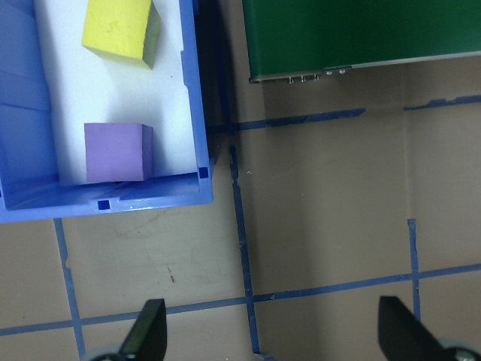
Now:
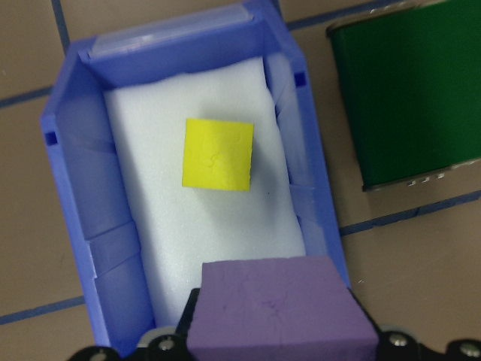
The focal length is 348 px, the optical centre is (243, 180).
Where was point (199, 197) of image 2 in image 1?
[109, 71]
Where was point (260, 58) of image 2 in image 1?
out of view
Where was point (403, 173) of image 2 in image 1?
[282, 68]
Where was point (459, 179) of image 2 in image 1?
[345, 95]
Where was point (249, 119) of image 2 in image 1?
[163, 5]
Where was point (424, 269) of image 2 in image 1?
[303, 169]
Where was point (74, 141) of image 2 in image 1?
out of view
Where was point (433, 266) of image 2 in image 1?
[311, 168]
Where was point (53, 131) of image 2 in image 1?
out of view
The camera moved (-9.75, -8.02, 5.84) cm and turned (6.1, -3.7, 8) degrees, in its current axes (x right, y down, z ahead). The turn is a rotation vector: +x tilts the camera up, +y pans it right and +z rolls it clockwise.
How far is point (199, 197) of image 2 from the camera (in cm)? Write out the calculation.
In image 1: (109, 71)
Lens distortion: small
Corrected for the turn = (109, 71) rotated by (-6.1, 3.7, -8) degrees = (126, 129)
Shift in x = 126 - 199 = -73 px
Pixels from centre = 126 - 243 = -117 px
Depth = (focal length * move right - pixels from centre * move ahead) / shift = (348 * (-9.75) - (-117) * 5.84) / (-73) = (-3393 - (-683.28)) / (-73) = -2709.72 / (-73) = 37.1 cm
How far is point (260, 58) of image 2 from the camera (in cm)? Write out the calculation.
In image 1: out of view, so can't triangulate
Depth ~ 36.8 cm
